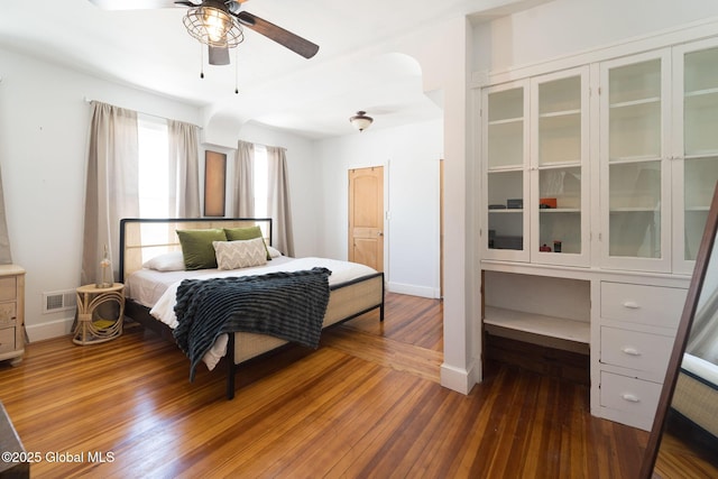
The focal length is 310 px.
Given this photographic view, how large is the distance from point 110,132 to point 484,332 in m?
4.12

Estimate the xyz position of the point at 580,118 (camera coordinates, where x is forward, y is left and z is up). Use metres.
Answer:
(1.94, -1.39, 0.76)

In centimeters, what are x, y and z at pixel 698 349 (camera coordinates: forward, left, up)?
(122, -133, -43)

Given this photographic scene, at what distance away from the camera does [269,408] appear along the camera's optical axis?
195cm

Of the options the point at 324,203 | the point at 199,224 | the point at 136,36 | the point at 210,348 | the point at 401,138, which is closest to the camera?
the point at 210,348

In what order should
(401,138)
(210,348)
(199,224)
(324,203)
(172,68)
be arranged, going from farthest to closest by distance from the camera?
1. (324,203)
2. (401,138)
3. (199,224)
4. (172,68)
5. (210,348)

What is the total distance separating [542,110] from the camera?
2080mm

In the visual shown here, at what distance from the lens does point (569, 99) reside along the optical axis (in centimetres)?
203

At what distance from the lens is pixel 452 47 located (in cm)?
212

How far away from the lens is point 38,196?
2910mm

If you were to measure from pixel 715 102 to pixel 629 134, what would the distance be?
1.21 feet

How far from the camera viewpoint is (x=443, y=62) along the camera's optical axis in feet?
7.10

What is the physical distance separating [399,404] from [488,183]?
5.33 ft

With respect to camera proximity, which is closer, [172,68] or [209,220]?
[172,68]

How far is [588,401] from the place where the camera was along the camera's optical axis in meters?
2.01

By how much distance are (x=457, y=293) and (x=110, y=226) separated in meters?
3.56

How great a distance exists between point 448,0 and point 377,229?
11.4 ft

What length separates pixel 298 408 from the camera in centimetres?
196

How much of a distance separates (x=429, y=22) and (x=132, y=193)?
3451mm

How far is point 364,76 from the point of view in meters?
2.89

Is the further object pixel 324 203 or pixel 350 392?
pixel 324 203

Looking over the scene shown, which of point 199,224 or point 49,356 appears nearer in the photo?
point 49,356

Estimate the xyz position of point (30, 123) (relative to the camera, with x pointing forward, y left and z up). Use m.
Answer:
(2.86, 3.03, 1.07)
